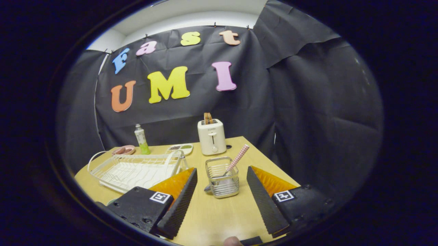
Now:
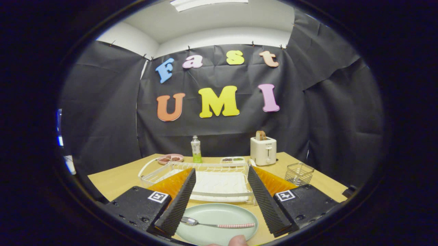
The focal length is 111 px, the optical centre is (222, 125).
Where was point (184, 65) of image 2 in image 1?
[137, 52]
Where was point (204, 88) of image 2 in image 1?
[153, 72]
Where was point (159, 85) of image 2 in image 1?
[113, 77]
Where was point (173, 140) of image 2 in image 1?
[127, 130]
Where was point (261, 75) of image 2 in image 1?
[218, 54]
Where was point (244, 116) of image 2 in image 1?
[195, 97]
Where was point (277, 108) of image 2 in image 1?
[233, 86]
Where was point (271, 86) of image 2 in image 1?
[228, 63]
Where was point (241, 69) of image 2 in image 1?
[195, 49]
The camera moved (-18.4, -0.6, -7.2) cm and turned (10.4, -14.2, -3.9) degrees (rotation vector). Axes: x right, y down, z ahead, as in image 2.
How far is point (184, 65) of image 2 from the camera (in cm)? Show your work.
Match in image 1: (137, 52)
Lens distortion: too large to triangulate
Depth by eye ≈ 97.3 cm
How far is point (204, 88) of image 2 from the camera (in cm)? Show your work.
Match in image 1: (153, 72)
Lens distortion: too large to triangulate
Depth by eye ≈ 97.0 cm
